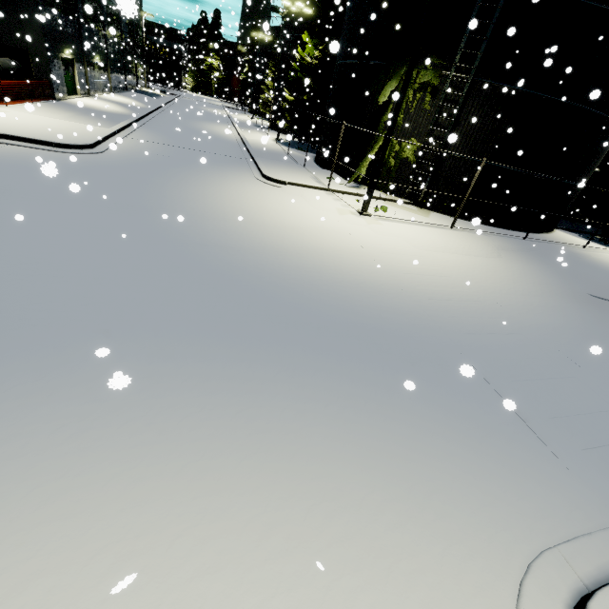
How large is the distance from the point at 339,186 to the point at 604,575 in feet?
53.3

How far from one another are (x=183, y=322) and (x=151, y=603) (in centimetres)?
361

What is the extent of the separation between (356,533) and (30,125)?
62.7ft

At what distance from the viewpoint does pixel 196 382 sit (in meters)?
4.27

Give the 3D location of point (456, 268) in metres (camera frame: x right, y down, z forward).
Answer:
(5.22, -1.23, 10.48)

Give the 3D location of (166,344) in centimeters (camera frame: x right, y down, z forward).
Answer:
(-213, 63, 472)

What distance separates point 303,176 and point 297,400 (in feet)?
49.2

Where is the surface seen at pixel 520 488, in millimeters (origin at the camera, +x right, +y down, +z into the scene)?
(2808, 2399, 3967)

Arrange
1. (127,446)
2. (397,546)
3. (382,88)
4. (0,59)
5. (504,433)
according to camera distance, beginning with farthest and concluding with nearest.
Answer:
(0,59) → (382,88) → (504,433) → (127,446) → (397,546)

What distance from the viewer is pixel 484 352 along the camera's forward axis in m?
6.49

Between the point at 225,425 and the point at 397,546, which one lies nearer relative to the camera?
the point at 397,546

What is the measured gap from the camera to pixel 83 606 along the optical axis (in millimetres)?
2338

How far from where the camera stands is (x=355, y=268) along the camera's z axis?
866cm

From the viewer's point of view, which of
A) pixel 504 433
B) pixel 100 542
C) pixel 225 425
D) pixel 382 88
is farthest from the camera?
pixel 382 88

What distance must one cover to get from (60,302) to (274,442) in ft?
13.9

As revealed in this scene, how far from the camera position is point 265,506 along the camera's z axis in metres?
3.16

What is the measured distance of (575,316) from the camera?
9.23 metres

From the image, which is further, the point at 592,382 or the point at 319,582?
the point at 592,382

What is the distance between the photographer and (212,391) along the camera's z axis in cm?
420

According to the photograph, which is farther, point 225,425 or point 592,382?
point 592,382

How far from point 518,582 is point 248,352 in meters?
4.14

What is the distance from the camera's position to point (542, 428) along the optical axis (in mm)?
4973

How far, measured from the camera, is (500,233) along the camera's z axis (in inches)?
617
